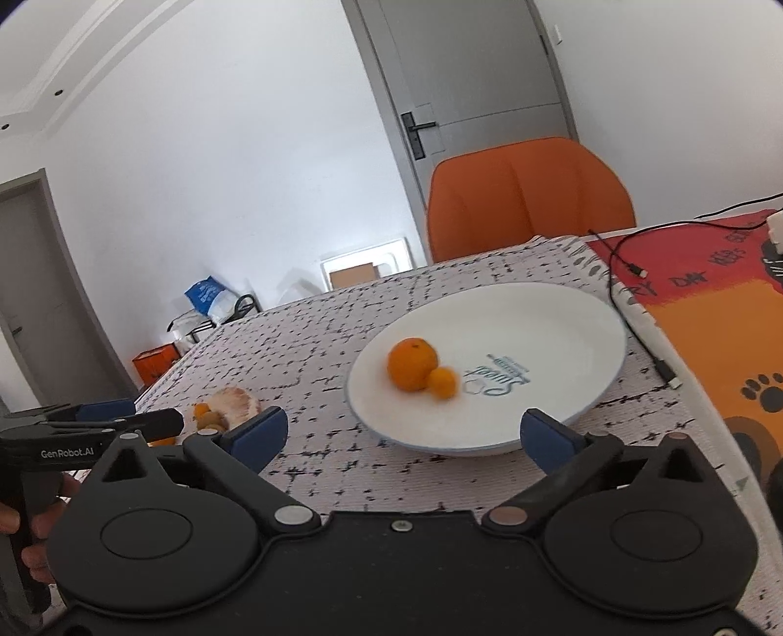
Q: For my lab report, what is the width of the small kumquat at (443, 382)? No need to be exact.
A: 24 mm wide.
Q: How distant is the small kumquat at (443, 382) from the white plate at (563, 323)? No need to be exact.
A: About 111 mm, straight-line.
Q: Compute the depth of the orange at (412, 364) in camera coordinates. No need to be exact.
A: 274 mm or so.
Q: The white plate at (563, 323) is how far from the camera? No need to be exact.
A: 278 mm from the camera.
Q: How far does the camera sit from the small kumquat at (443, 382)? No need to be exact.
A: 262 mm or so.
